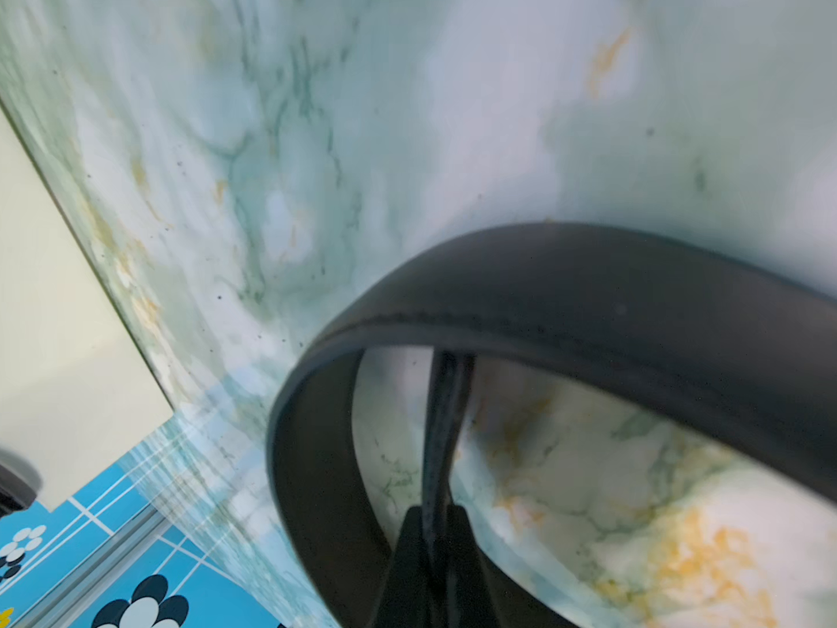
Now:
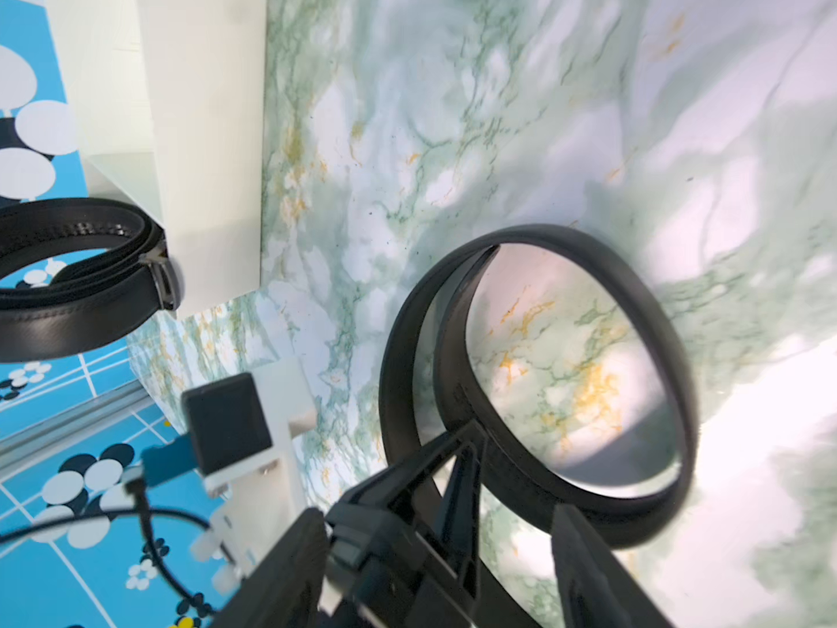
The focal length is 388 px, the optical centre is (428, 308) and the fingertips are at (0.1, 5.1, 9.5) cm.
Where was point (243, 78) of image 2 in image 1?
[0, 160]
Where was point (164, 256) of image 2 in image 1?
out of view
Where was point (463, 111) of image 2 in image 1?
[241, 61]
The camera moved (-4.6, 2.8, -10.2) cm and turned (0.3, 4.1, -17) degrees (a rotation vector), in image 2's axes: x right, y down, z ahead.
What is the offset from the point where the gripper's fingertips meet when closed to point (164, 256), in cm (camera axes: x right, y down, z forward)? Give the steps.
Same point in image 1: out of view, so can't triangulate
Depth by eye ≈ 26.2 cm
Right of the camera ≈ -18.0 cm
Down from the camera ≈ -3.3 cm
Offset = (right, down, depth) − fingertips = (-18.0, -3.3, 26.2) − (0.1, 5.1, 9.5) = (-18.1, -8.4, 16.7) cm
Between the fingers? no
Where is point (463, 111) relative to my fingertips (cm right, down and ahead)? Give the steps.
Same point in image 1: (241, 61)
Lens distortion: small
With the camera's turn undone = (241, 61) rotated by (-0.3, -4.1, 17) degrees = (291, 7)
Disparity in x = 291 − 463 = -172 px
Pixels from centre = 291 − 428 = -137 px
Depth = (focal length × move right − pixels from centre × move ahead) ÷ disparity = (388 × (-4.6) − (-137) × (-10.2)) ÷ (-172) = (-1784.8 − 1397.4) ÷ (-172) = -3182.2 ÷ (-172) = 18.5 cm
Right of the camera ≈ 1.7 cm
Down from the camera ≈ -8.8 cm
Offset = (right, down, depth) − fingertips = (1.7, -8.8, 18.5) − (0.1, 5.1, 9.5) = (1.6, -13.9, 9.0) cm
Between the fingers? no
